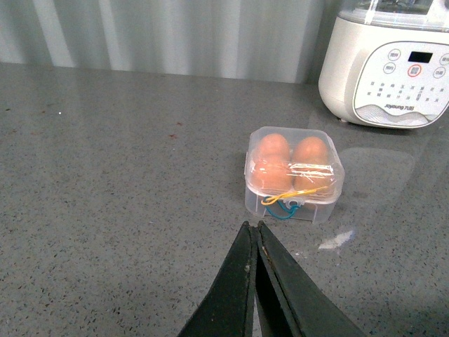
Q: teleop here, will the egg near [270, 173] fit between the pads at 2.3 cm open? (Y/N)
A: N
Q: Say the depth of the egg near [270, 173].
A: From the lens, the egg near [270, 173] is about 28.4 cm away.
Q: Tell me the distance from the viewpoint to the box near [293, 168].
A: The camera sees the box near [293, 168] at a depth of 28.7 cm.
